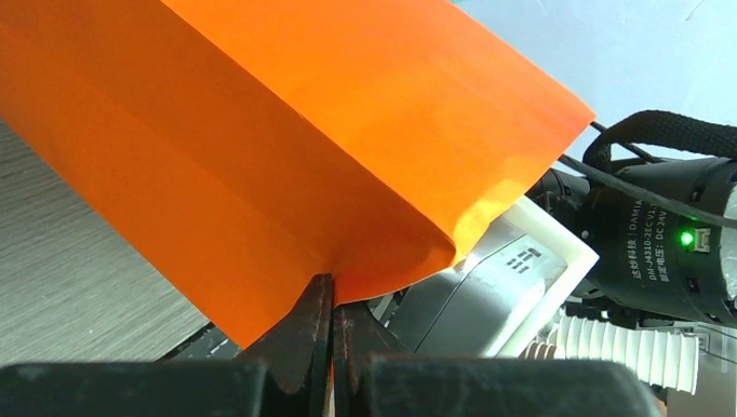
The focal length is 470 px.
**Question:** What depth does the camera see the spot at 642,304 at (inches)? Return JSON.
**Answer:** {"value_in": 7.0}

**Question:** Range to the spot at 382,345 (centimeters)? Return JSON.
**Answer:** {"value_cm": 8.6}

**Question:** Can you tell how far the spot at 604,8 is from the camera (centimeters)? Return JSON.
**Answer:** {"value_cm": 68.8}

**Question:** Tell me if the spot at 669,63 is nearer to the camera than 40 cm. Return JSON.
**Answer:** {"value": false}

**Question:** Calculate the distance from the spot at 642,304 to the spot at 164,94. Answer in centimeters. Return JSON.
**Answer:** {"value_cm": 17.9}

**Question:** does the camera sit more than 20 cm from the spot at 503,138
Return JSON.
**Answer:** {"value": false}

